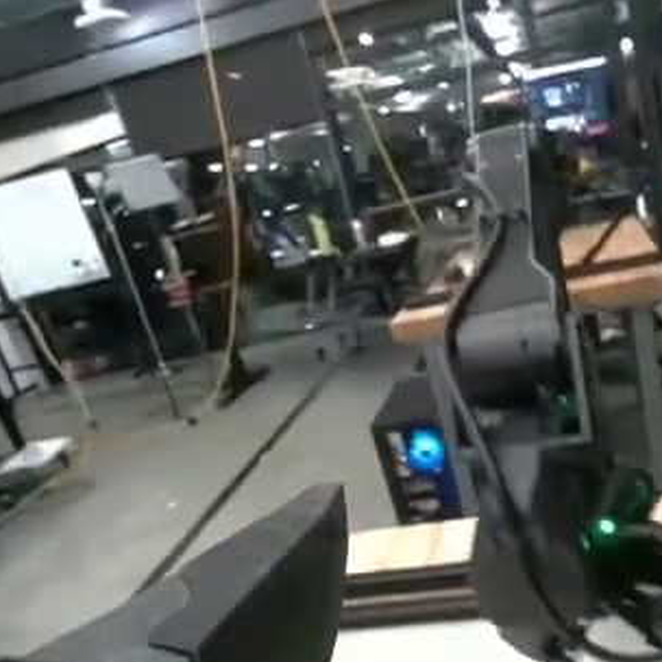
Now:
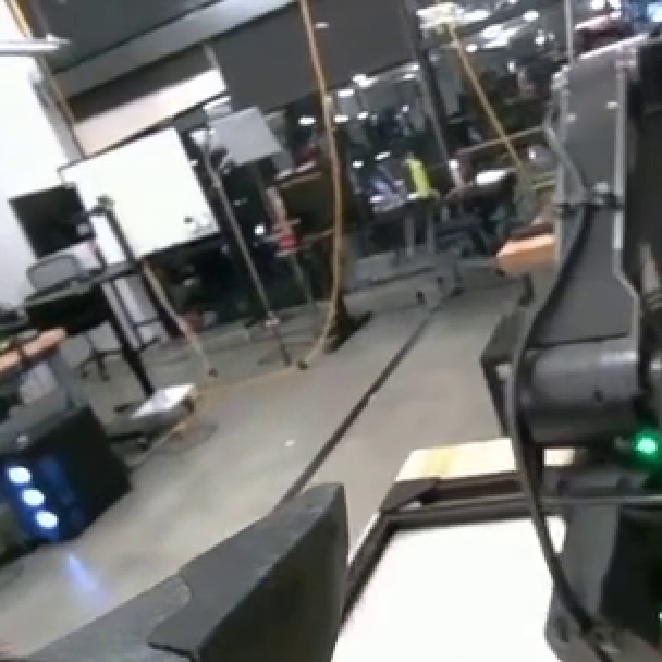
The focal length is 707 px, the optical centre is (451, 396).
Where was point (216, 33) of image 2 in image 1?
[117, 77]
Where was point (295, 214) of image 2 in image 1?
[190, 265]
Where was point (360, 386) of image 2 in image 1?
[252, 444]
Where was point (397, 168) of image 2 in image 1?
[299, 224]
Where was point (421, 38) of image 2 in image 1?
[332, 97]
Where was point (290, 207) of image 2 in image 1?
[185, 258]
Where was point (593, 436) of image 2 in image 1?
moved
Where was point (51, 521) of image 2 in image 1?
out of view
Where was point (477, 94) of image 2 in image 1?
[383, 157]
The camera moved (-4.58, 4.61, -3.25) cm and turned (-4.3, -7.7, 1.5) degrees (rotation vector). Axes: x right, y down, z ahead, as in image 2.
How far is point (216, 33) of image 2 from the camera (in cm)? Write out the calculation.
In image 1: (117, 77)
Lens distortion: small
With the camera's turn undone = (117, 77) rotated by (4.3, 7.7, -1.5) degrees = (209, 38)
Disparity in x = 209 - 216 = -7 px, too small to triangulate
Estimated depth ~ 468.2 cm
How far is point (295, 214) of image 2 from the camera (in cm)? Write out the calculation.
In image 1: (190, 265)
Lens distortion: small
With the camera's turn undone = (190, 265) rotated by (4.3, 7.7, -1.5) degrees = (286, 221)
Disparity in x = 286 - 295 = -9 px, too small to triangulate
Estimated depth ~ 449.5 cm
